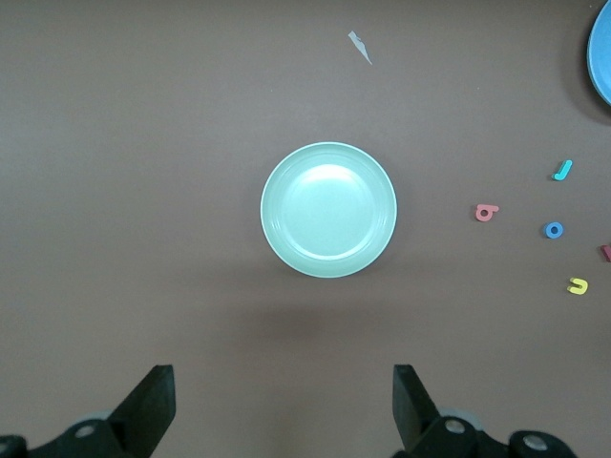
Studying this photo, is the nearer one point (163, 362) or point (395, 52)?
point (395, 52)

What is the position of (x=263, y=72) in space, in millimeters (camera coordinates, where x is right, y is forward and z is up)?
(-65, 539, 234)

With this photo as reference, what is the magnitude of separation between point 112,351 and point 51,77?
432mm

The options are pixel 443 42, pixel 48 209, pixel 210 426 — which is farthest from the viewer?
pixel 210 426

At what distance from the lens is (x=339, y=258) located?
0.562 m

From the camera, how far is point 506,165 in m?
0.549

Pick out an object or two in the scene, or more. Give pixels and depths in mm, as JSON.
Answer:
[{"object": "green plate", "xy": [327, 211], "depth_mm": 558}]

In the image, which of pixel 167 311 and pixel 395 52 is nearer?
pixel 395 52

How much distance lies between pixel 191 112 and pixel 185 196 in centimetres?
12.5

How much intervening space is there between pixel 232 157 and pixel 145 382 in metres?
0.459

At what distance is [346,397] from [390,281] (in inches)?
8.02

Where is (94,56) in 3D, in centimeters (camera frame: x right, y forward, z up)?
(-31.7, 54.1, 26.1)

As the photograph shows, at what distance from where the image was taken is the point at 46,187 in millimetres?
567

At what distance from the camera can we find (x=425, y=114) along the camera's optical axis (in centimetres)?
54.2

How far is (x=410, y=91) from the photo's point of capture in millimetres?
538

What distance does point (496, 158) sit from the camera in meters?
0.548

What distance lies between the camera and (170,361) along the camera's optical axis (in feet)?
1.958

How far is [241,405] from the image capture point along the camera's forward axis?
1.981 feet
